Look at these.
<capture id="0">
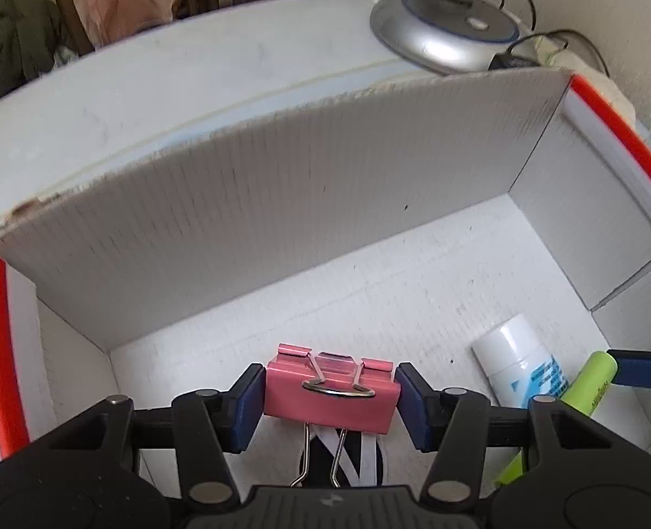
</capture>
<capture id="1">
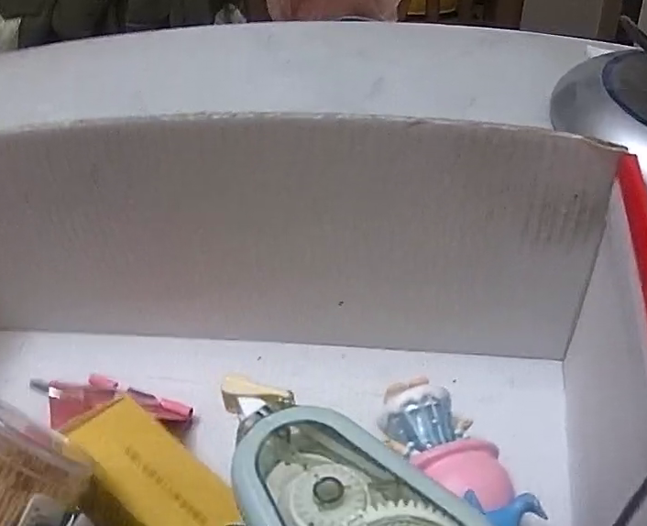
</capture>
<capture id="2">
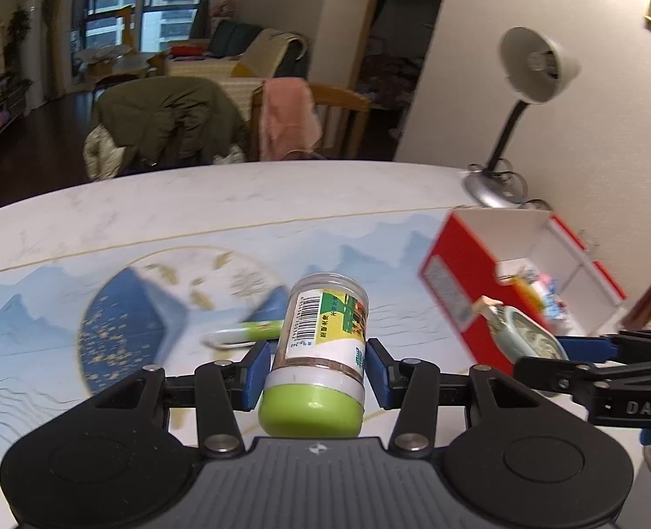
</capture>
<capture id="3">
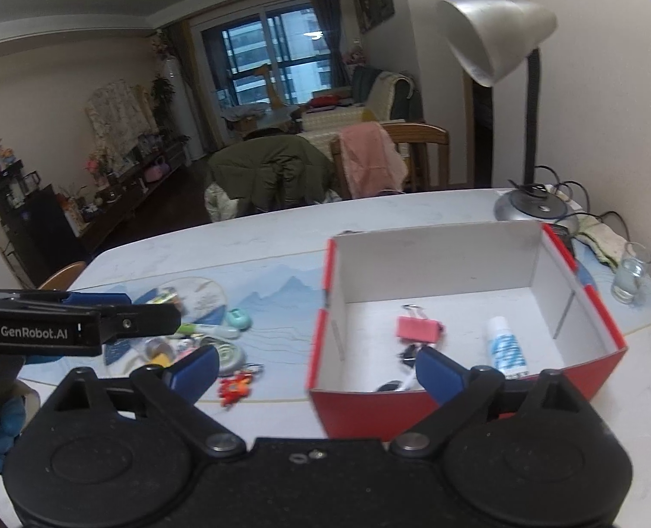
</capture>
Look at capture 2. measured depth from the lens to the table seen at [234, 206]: 46.4 cm.
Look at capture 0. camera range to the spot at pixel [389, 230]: 22.8 cm.
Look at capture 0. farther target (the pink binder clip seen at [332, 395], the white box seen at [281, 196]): The white box.
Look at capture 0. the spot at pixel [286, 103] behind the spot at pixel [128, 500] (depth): 24.2 cm.
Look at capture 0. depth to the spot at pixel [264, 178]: 15.0 cm.
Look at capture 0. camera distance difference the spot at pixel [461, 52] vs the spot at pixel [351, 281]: 9.5 cm.
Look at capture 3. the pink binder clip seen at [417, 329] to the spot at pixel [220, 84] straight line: 512.7 cm.
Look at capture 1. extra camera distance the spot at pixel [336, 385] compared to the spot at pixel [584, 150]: 6.5 cm.
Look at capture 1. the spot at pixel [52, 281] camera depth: 27.8 cm.
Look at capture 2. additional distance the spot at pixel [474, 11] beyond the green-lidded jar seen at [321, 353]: 62.6 cm.
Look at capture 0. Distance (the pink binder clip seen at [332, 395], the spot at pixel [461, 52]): 32.0 cm.
